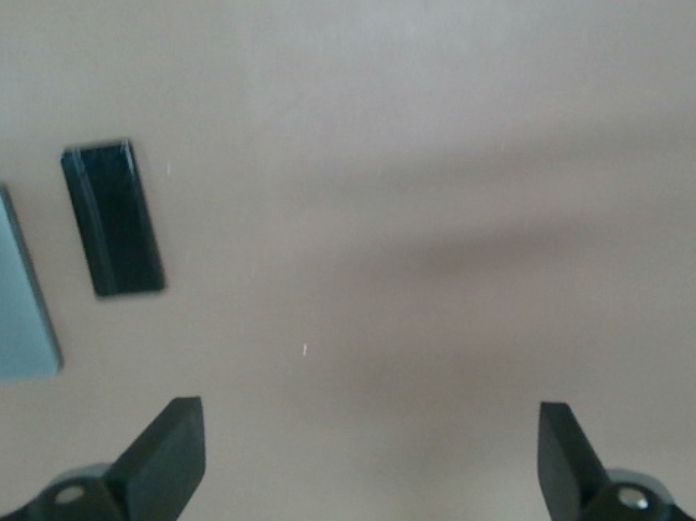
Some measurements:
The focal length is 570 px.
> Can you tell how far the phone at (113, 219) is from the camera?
56.7 centimetres
